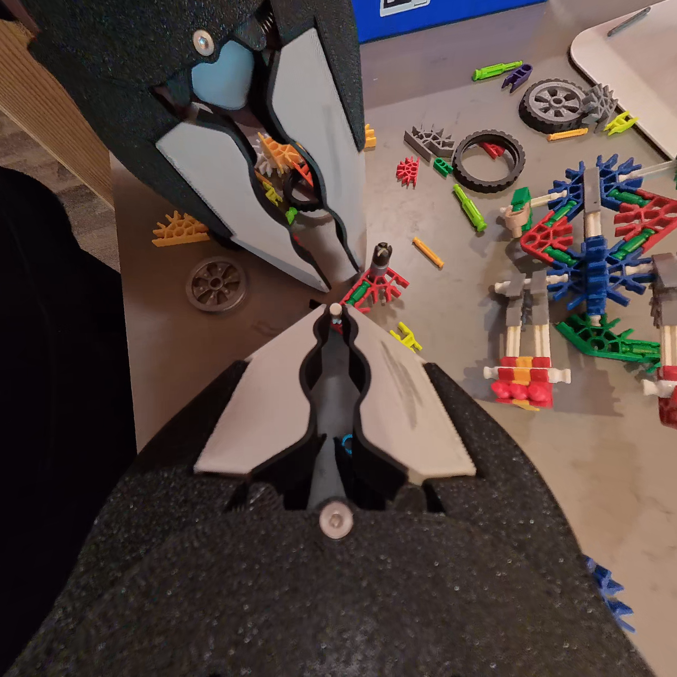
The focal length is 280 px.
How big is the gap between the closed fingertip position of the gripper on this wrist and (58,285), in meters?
0.156

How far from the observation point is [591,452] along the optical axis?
142 millimetres

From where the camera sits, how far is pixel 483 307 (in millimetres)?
168

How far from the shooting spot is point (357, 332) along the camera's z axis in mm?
113

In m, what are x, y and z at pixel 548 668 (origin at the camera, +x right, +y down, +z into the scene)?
(0.027, 0.043, 0.037)

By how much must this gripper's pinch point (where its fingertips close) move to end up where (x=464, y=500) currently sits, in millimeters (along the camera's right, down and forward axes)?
(25, 48, -94)

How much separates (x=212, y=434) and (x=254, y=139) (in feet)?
0.759

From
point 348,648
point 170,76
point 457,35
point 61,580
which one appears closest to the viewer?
point 348,648

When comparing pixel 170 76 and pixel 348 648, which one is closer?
pixel 348 648

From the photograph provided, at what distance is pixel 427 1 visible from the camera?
0.733 ft

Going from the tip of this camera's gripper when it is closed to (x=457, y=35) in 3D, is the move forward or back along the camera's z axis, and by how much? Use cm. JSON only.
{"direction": "forward", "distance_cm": 8.4}

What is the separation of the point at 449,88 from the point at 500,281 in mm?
167

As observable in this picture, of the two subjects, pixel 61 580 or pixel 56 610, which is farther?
pixel 61 580

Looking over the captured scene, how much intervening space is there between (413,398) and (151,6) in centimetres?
13.3

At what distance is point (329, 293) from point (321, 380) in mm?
54

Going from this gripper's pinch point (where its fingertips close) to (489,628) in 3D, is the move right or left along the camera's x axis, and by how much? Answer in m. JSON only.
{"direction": "right", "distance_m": 0.021}

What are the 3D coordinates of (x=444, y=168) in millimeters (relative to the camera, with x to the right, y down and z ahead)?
(73, -117, 195)

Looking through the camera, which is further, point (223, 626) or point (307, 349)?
point (307, 349)

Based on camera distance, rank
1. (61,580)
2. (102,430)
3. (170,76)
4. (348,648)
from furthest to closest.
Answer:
(102,430) → (61,580) → (170,76) → (348,648)

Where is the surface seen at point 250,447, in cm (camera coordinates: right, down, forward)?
(-2.1, 2.6, 6.8)

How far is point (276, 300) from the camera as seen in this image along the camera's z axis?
0.588ft

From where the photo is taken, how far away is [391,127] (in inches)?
8.40

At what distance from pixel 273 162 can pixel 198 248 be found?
0.269ft

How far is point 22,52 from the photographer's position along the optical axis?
0.436 meters

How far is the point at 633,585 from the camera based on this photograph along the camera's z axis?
0.412 ft

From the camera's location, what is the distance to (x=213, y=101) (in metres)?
0.117

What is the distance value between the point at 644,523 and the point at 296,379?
0.177 m
